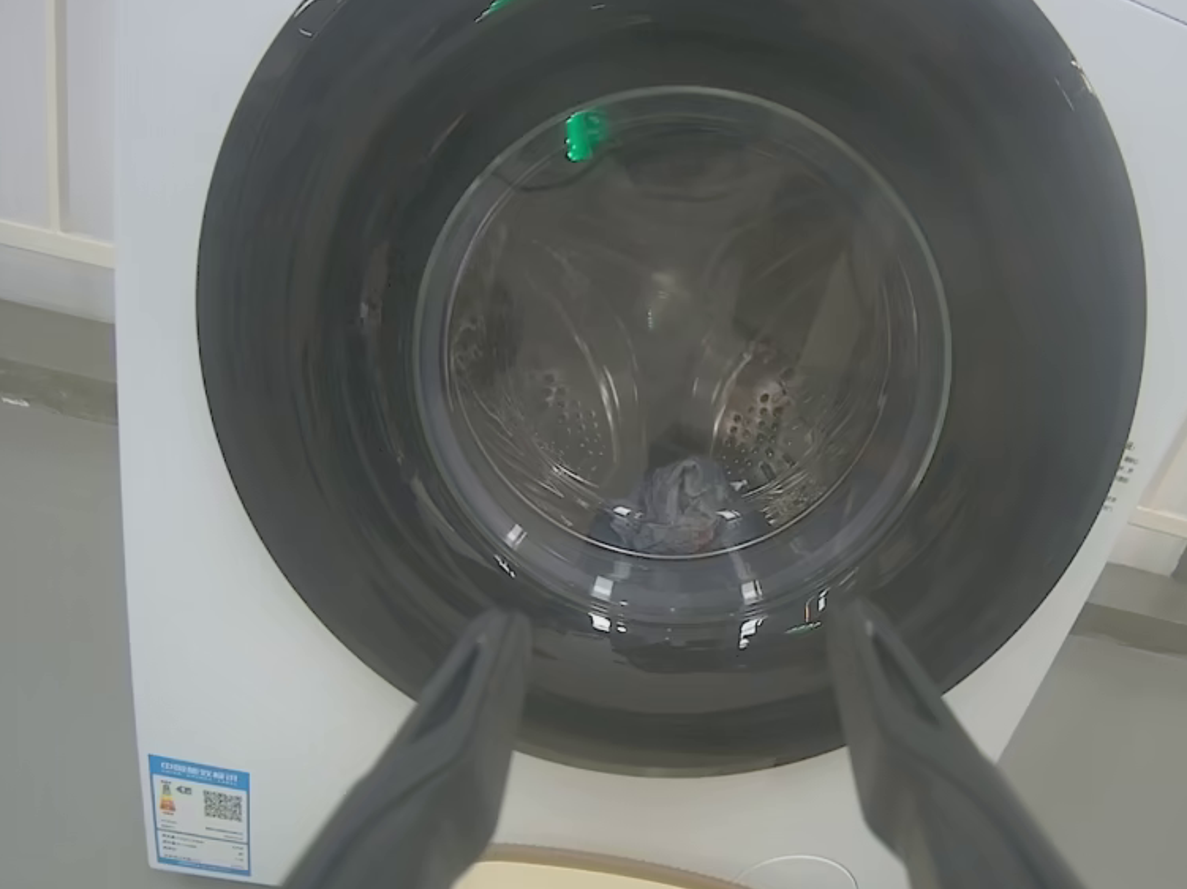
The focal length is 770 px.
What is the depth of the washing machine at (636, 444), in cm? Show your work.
Real size ≈ 57.7 cm
Endpoints: (122, 444), (1162, 444)
Size in the image = 1162 − 122 = 1040 px
Distance = focal length × real size / size in the image = 770 × 57.7 / 1040 = 42.7 cm
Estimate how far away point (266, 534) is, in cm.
39.4
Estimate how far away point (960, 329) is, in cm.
39.4
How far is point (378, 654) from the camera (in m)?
0.42
